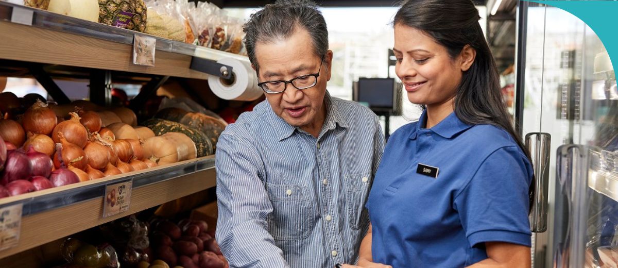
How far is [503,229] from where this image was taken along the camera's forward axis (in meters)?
1.17

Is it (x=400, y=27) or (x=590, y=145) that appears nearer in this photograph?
(x=590, y=145)

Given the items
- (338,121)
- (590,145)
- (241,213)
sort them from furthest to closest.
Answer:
1. (338,121)
2. (241,213)
3. (590,145)

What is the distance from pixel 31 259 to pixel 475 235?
1.69 meters

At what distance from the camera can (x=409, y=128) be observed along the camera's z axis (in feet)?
5.25

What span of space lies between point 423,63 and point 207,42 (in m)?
1.65

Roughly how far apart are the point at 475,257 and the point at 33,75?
2.12 meters

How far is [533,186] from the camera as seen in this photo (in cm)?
138

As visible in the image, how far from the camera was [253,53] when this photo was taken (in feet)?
5.49

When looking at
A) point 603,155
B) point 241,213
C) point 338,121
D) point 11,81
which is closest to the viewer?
point 603,155

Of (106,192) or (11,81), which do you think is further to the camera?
(11,81)

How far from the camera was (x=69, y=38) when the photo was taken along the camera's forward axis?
1.53 metres

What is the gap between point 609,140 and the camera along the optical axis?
1.21 m

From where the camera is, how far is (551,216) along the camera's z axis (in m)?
2.19

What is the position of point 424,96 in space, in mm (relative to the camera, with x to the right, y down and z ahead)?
(288, -93, 1388)

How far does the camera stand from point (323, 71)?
1.68m

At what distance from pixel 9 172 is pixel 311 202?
83 cm

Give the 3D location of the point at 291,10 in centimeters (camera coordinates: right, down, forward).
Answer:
(-5, -37, 167)

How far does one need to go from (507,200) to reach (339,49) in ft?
19.9

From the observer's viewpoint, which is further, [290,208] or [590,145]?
[290,208]

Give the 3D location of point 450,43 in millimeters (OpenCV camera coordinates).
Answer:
(341, -219, 1346)

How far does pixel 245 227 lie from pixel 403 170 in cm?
46

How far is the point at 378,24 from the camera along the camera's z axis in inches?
269
